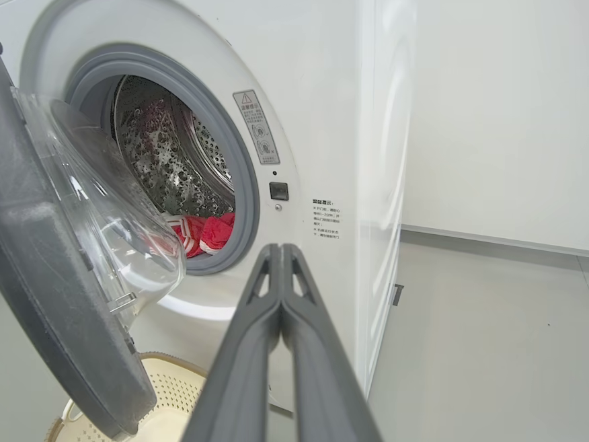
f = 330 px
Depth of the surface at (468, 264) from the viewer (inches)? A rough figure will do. 37
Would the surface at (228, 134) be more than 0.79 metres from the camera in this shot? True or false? False.
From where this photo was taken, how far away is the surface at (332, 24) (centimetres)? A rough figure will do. 26
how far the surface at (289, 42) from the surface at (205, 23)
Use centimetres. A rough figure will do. 8
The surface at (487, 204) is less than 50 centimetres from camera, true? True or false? False.
